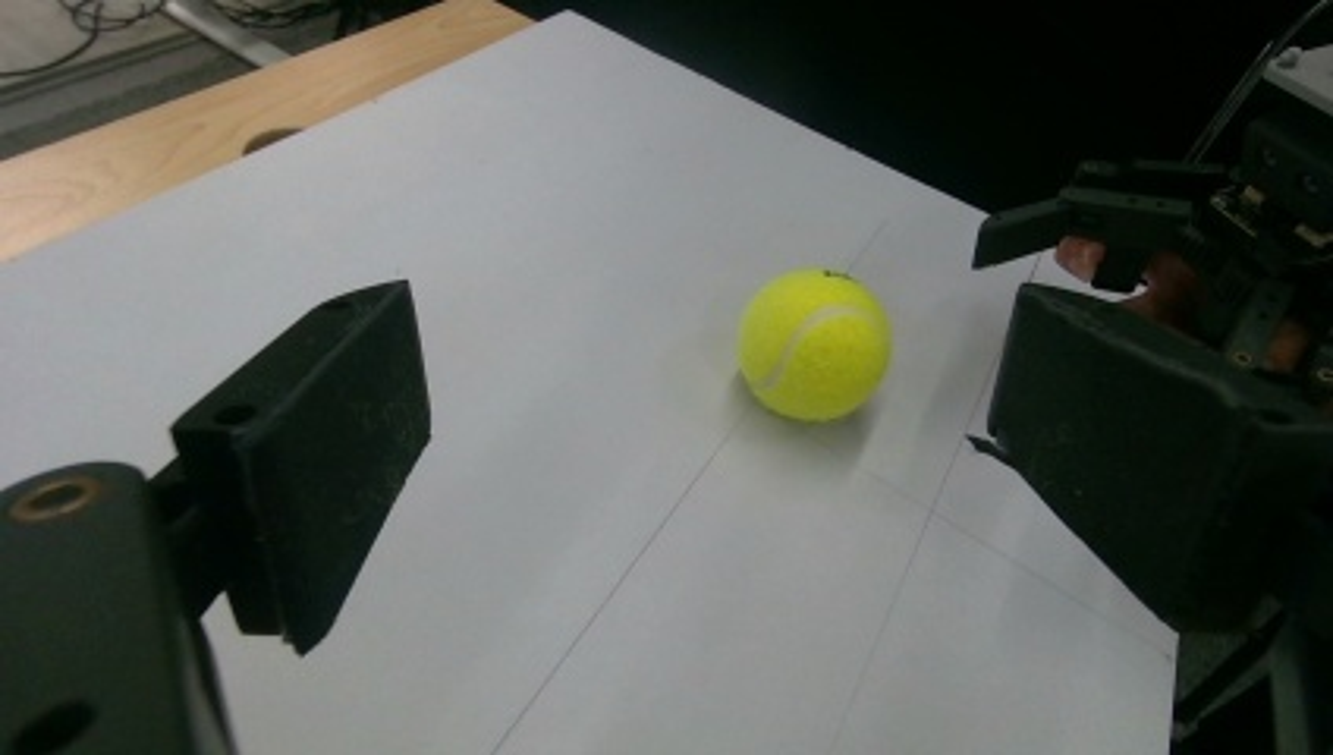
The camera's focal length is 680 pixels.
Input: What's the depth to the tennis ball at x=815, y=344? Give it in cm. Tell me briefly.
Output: That's 27.4 cm.
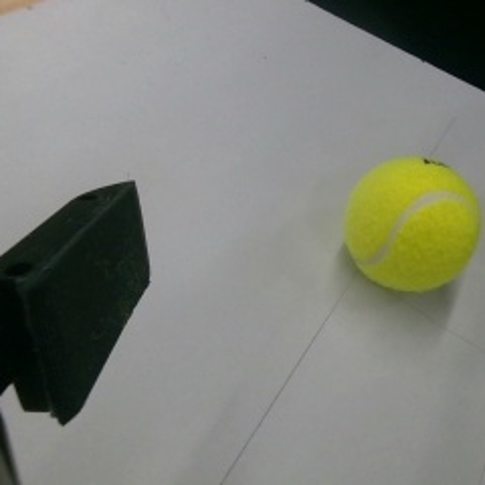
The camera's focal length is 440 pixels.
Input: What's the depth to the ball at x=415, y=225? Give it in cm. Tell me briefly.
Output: That's 19.0 cm.
